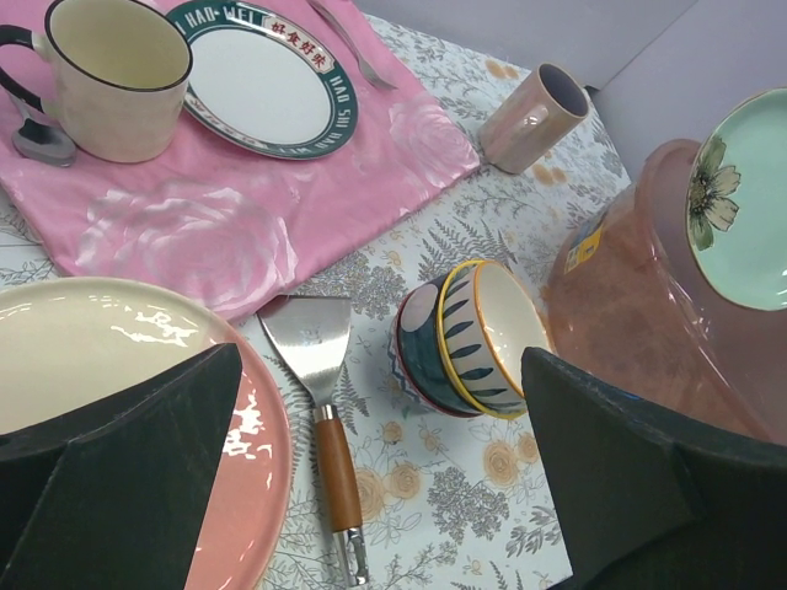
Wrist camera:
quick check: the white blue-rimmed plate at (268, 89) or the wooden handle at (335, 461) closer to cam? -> wooden handle
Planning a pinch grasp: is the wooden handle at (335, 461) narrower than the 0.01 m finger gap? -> No.
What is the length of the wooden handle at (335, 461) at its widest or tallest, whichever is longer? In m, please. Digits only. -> 0.076
